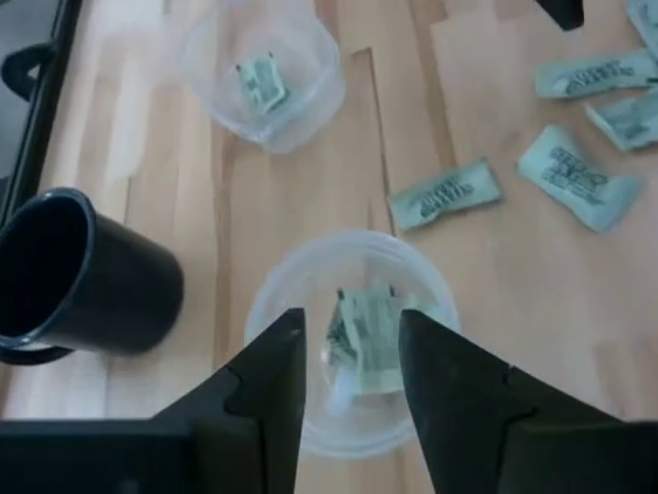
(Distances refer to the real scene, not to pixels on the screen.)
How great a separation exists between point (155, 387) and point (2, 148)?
256.4 cm

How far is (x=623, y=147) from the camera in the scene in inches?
9.40

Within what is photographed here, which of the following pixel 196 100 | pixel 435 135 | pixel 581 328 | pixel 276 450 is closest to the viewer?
pixel 276 450

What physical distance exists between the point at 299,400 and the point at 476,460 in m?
0.036

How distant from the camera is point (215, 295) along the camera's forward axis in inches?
12.21

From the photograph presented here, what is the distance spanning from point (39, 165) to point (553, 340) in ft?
1.605

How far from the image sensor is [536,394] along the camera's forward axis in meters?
0.066

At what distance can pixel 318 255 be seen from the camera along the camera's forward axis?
234 mm

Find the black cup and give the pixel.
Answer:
[63, 280]

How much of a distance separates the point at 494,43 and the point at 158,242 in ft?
0.929

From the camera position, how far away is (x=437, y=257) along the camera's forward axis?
0.259 metres

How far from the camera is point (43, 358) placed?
309 millimetres

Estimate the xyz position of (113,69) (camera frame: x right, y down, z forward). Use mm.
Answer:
(-231, -190, 466)

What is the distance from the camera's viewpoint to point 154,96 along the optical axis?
1.380 ft

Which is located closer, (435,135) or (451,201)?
(451,201)

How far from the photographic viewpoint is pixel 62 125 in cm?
46.6

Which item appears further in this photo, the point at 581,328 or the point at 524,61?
the point at 524,61

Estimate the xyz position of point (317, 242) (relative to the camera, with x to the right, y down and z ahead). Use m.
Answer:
(-0.006, -0.003, 0.233)
